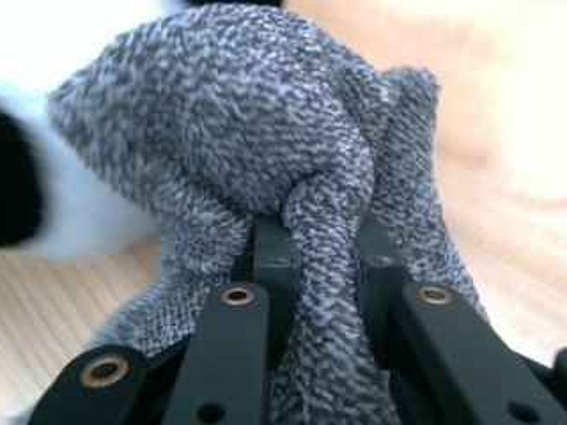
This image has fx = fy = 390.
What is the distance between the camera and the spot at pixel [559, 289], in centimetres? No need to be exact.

13

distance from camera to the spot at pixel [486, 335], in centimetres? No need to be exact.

6

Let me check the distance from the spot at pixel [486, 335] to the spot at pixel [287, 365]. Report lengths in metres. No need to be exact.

0.04

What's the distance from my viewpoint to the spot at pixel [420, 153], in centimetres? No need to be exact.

12

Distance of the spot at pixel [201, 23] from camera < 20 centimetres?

Yes.

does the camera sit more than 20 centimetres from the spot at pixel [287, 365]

No.

